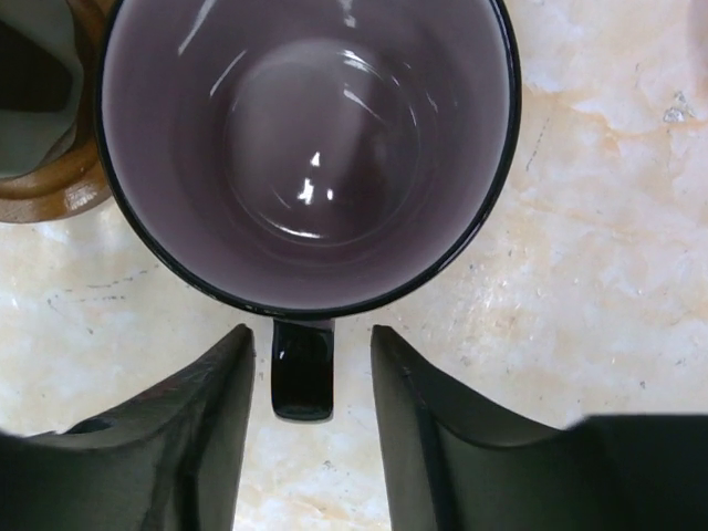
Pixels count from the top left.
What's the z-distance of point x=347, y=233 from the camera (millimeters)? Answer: 166 mm
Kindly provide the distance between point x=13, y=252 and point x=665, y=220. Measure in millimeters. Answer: 269 mm
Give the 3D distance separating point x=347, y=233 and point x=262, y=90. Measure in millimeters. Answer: 55 mm
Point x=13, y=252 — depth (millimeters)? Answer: 193 mm
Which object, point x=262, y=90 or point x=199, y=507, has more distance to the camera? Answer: Point x=262, y=90
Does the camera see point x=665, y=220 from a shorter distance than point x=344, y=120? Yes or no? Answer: No
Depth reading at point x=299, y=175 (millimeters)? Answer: 161 mm
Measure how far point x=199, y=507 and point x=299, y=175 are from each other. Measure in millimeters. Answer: 108 mm
